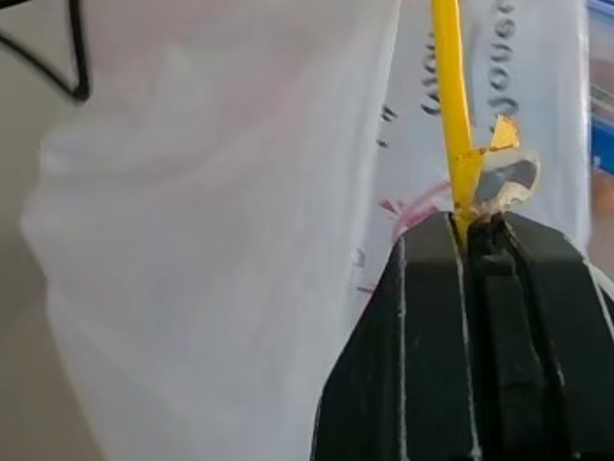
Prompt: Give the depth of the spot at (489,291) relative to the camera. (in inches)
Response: approx. 2.7 inches

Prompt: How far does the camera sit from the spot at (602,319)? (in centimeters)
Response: approx. 6.6 centimeters

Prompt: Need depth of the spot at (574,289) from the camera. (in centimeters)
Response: approx. 6.9 centimeters

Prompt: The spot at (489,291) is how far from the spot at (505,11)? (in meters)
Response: approx. 0.121 meters

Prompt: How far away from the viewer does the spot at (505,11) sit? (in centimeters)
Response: approx. 16.8 centimeters

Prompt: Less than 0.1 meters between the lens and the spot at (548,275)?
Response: yes

